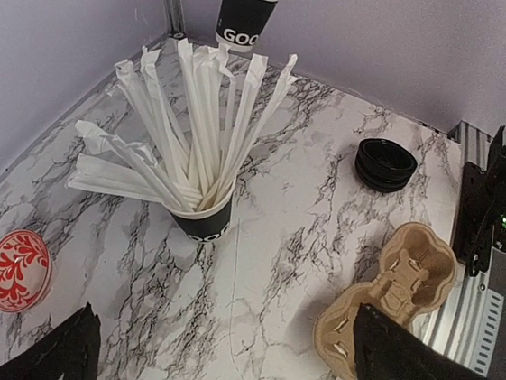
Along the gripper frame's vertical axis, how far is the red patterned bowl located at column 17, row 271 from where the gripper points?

For the arm to point straight at the red patterned bowl located at column 17, row 271, its up/down shift in the gripper's own frame is 19.0 cm down.

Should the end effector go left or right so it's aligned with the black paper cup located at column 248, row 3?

Confirmed: right.

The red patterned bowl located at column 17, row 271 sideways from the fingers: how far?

29.4 cm left, more or less.

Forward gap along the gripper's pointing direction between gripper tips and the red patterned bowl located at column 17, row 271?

The red patterned bowl located at column 17, row 271 is 19.5 cm ahead.

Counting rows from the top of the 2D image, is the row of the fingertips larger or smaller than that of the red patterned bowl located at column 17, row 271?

The row number is larger for the fingertips.

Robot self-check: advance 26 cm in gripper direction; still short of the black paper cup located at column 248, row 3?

yes

